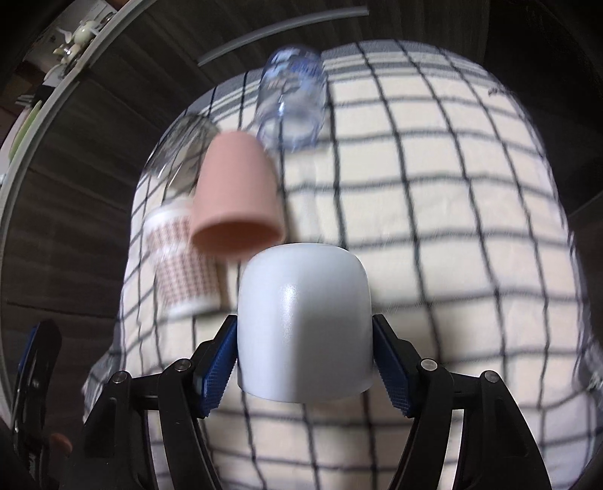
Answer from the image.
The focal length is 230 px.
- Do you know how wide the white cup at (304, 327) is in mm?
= 57
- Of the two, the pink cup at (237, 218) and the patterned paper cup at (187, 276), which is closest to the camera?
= pink cup
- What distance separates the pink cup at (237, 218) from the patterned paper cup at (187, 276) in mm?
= 71
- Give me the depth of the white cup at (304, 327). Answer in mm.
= 81
